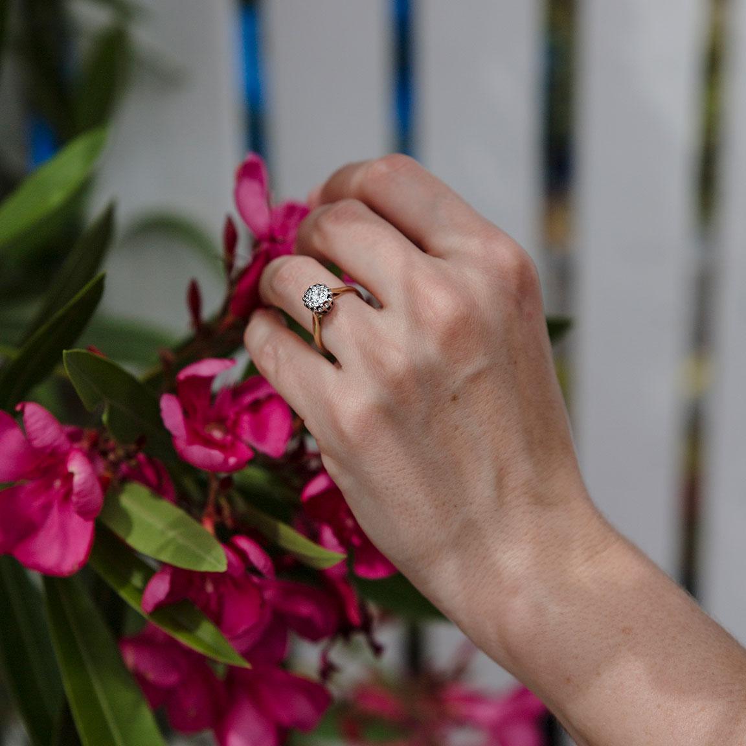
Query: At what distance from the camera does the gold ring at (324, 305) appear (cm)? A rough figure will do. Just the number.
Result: 37
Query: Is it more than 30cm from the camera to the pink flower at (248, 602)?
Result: Yes
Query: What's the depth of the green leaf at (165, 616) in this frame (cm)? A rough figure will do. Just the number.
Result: 37
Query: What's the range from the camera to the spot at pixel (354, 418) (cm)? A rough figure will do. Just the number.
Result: 37
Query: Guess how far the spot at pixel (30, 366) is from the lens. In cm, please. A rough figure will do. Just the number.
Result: 41
